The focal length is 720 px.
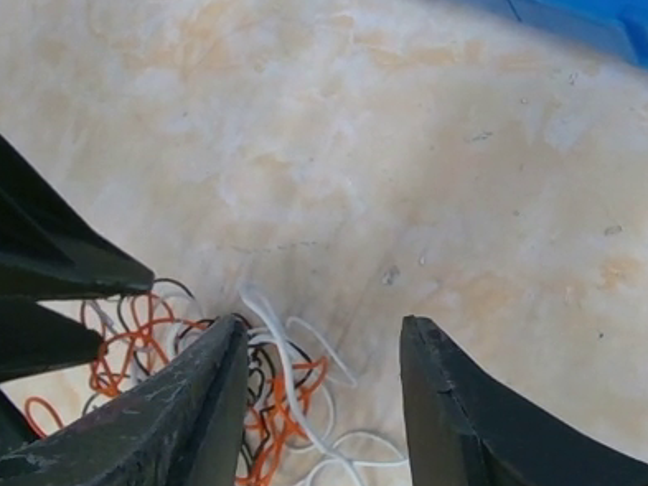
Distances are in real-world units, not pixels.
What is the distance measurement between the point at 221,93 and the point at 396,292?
0.13 m

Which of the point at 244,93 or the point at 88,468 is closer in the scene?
the point at 88,468

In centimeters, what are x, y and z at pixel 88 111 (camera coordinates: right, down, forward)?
(-12.7, -7.1, 38.7)

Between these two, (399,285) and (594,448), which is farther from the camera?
(399,285)

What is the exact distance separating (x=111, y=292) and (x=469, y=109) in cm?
15.1

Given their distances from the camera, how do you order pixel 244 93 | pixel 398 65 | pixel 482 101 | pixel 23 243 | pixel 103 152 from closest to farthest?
pixel 23 243, pixel 482 101, pixel 398 65, pixel 244 93, pixel 103 152

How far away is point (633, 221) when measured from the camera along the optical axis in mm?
243

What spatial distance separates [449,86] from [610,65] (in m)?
0.06

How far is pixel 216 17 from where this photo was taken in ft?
1.15

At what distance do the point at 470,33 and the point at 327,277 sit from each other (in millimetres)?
115

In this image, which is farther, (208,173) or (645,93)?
(208,173)

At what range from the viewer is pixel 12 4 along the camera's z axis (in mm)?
435

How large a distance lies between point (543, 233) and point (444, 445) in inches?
7.22

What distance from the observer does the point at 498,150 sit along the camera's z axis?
0.887 ft

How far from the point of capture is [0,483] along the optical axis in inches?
2.39

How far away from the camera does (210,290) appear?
1.079ft

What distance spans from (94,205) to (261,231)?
0.352 feet

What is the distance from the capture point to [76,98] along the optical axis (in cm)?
39.3

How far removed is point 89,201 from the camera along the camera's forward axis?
1.234 ft

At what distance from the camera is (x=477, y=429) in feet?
0.28

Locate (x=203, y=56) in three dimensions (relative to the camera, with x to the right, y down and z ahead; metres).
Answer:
(-0.059, -0.092, 0.352)

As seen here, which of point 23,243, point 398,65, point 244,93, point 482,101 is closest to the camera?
point 23,243

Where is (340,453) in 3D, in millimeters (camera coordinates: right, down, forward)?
(7, 83, 284)
